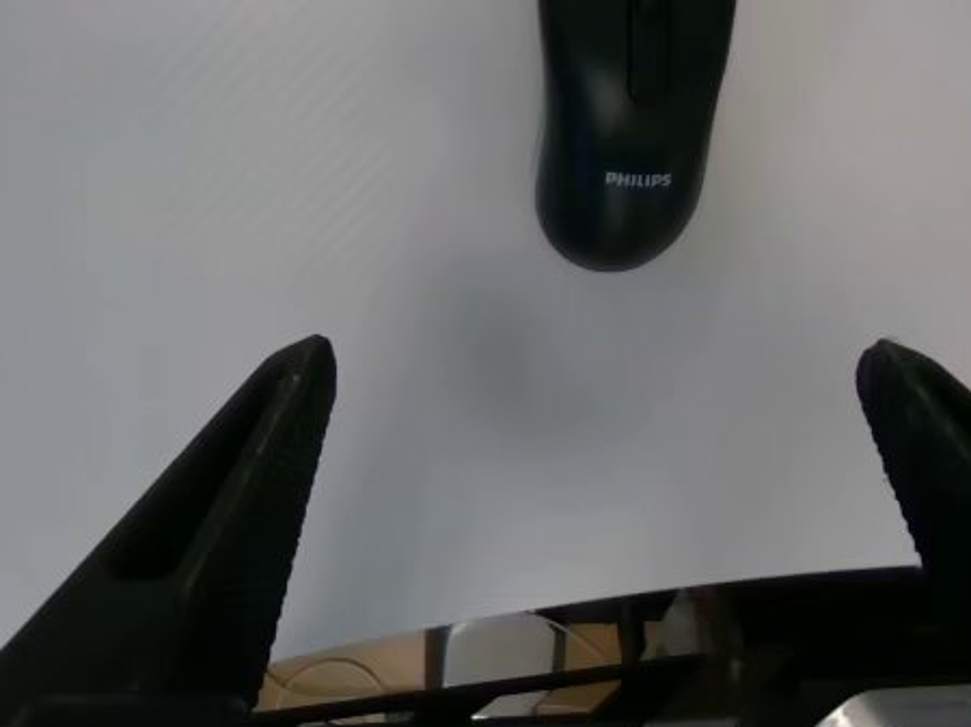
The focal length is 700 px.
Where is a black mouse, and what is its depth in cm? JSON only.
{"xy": [635, 52], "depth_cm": 19.7}
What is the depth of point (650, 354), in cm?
27.2
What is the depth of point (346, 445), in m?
0.27
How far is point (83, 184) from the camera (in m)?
0.22
